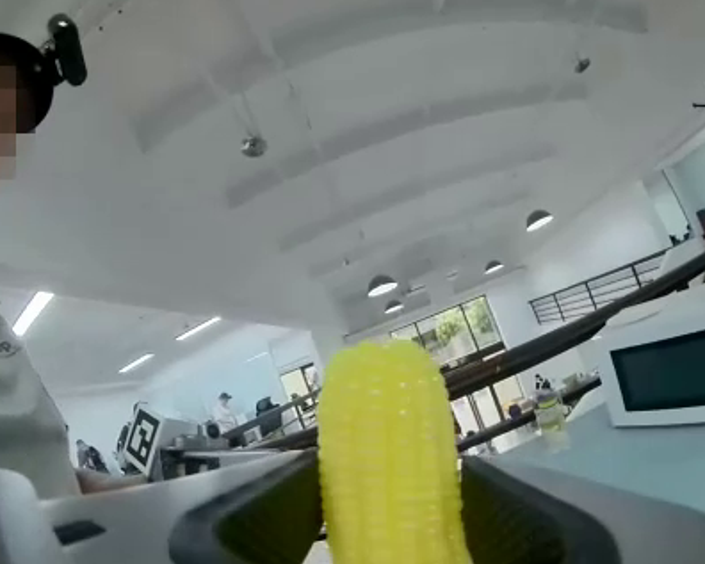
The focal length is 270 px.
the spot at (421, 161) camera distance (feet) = 12.3
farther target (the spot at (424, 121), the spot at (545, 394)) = spot at (424, 121)
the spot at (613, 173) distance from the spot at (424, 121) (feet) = 11.0
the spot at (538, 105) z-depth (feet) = 10.0
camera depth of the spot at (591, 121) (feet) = 10.2
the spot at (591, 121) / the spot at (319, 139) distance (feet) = 14.3
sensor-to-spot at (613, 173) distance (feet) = 10.2
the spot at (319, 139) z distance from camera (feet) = 9.8
